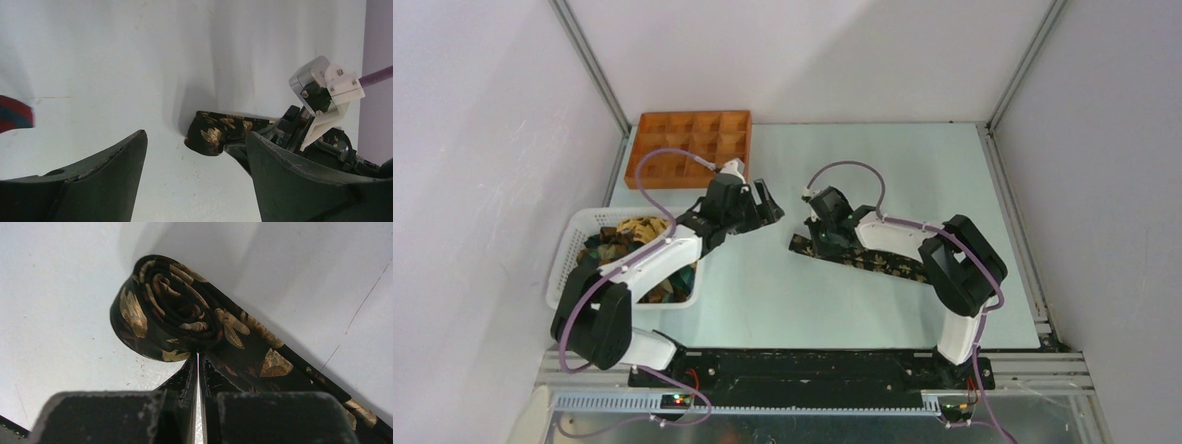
How far off is the red-and-blue scrap near (14, 117) from the hand's fingertips? Tell me briefly.
=> The red-and-blue scrap near (14, 117) lies roughly 13.8cm from the fingertips.
